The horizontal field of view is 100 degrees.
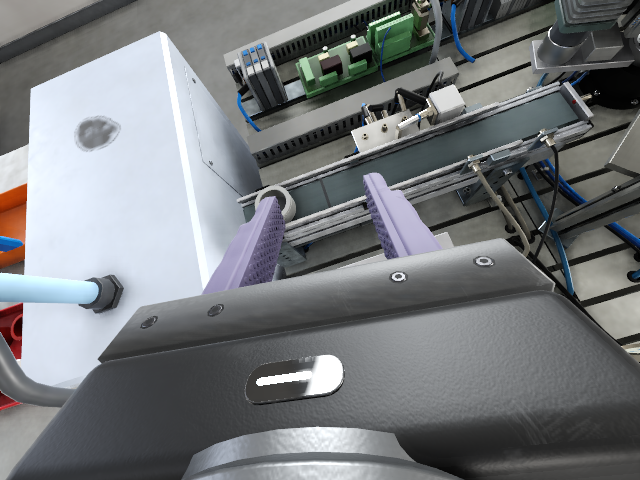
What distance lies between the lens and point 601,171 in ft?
1.229

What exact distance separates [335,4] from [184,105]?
172.4 centimetres

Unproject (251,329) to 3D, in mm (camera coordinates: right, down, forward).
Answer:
(-17, 22, 65)

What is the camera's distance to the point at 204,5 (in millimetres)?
1780

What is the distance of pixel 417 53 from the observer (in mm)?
468

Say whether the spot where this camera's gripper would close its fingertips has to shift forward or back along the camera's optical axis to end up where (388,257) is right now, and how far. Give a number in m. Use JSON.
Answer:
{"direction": "back", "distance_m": 0.066}

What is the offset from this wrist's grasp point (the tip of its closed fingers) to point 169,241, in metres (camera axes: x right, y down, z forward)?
(-0.167, 0.028, 0.110)

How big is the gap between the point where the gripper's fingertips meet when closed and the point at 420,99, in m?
0.196

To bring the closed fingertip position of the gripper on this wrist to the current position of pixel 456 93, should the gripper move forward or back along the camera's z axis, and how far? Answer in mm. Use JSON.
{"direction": "forward", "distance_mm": 92}

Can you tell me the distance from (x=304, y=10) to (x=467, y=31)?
1578mm

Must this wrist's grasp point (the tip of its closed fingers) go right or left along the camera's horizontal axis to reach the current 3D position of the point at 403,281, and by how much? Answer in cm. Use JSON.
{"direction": "right", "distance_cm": 1.9}

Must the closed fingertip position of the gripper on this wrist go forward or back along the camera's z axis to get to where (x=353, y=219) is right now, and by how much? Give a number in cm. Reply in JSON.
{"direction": "forward", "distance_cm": 12.9}

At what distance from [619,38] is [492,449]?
1.729 feet

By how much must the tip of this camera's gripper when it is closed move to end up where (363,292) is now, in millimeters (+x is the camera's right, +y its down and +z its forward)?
(9, 39, -117)

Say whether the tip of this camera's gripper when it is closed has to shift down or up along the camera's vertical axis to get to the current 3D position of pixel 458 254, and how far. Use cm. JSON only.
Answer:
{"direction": "down", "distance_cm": 3.0}

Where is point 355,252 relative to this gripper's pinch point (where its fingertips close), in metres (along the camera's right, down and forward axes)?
(0.051, 0.045, 0.215)

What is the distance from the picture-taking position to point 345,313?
0.204 feet

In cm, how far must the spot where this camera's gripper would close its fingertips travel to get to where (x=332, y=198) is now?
11.6

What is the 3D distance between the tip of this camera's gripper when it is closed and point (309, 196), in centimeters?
12.2

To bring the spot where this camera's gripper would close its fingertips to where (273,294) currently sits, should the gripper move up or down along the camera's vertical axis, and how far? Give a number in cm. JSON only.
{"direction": "down", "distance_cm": 4.1}
